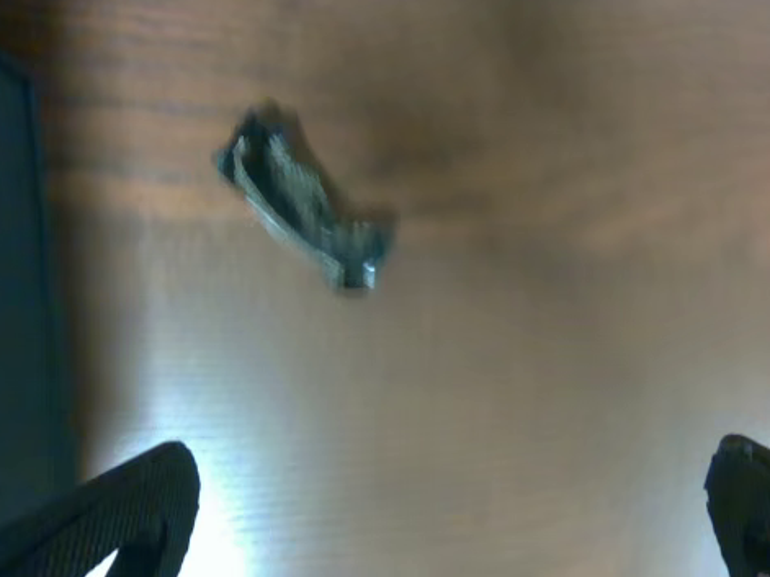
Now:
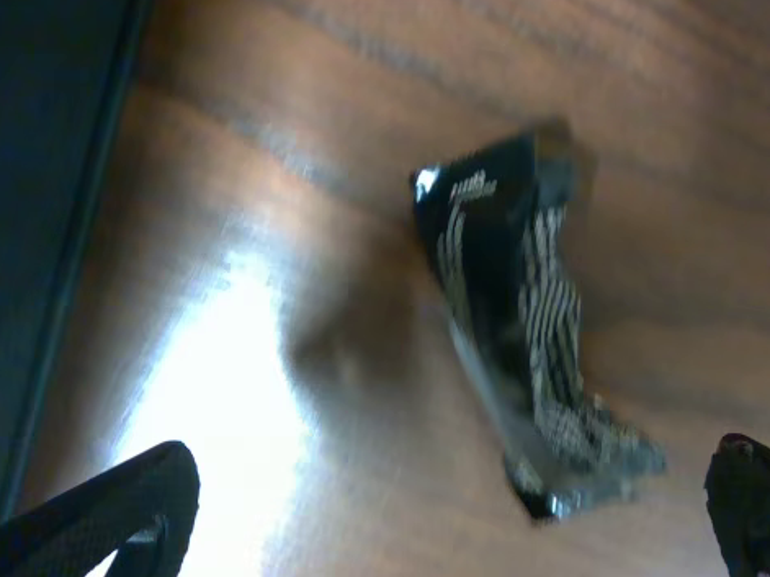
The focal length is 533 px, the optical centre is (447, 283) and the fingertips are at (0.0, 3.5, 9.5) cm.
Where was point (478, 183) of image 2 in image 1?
[241, 143]
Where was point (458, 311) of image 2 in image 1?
[256, 202]
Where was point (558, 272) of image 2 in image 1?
[292, 163]
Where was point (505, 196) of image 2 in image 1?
[253, 142]
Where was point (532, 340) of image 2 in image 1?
[299, 200]
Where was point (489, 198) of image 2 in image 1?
[246, 145]
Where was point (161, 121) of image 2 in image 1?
[70, 186]
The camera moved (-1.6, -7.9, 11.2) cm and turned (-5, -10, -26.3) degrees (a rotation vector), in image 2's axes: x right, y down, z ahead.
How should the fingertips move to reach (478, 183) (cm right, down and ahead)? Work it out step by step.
In image 1: (241, 143)
Lens distortion: small
Without the rotation = (241, 143) rotated by (5, 10, 26.3) degrees = (426, 44)
Disparity in y = 44 - 183 = -139 px
Pixels from centre = 44 - 283 = -239 px
Depth = (focal length · move down - pixels from centre · move ahead) / disparity = (533 · (-7.9) - (-239) · 11.2) / (-139) = (-4210.7 - (-2676.8)) / (-139) = -1533.9 / (-139) = 11.0 cm
Right of the camera = (x - centre x) · depth / focal length = (478 - 447) · 11.0 / 533 = 0.6 cm
Down from the camera = (y - centre y) · depth / focal length = (183 - 283) · 11.0 / 533 = -2.1 cm
Offset = (right, down, depth) - fingertips = (0.6, -2.1, 11.0) - (0.0, 3.5, 9.5) = (0.6, -5.6, 1.5) cm
Between the fingers? no
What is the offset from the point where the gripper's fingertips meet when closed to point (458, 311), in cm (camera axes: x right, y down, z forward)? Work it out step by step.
In image 1: (256, 202)
Lens distortion: small
Without the rotation = (256, 202) rotated by (5, 10, 26.3) degrees = (414, 104)
Disparity in y = 104 - 311 = -207 px
Pixels from centre = 104 - 283 = -179 px
Depth = (focal length · move down - pixels from centre · move ahead) / disparity = (533 · (-7.9) - (-179) · 11.2) / (-207) = (-4210.7 - (-2004.8)) / (-207) = -2205.9 / (-207) = 10.7 cm
Right of the camera = (x - centre x) · depth / focal length = (458 - 447) · 10.7 / 533 = 0.2 cm
Down from the camera = (y - centre y) · depth / focal length = (311 - 283) · 10.7 / 533 = 0.6 cm
Offset = (right, down, depth) - fingertips = (0.2, 0.6, 10.7) - (0.0, 3.5, 9.5) = (0.2, -2.9, 1.2) cm
Between the fingers? no
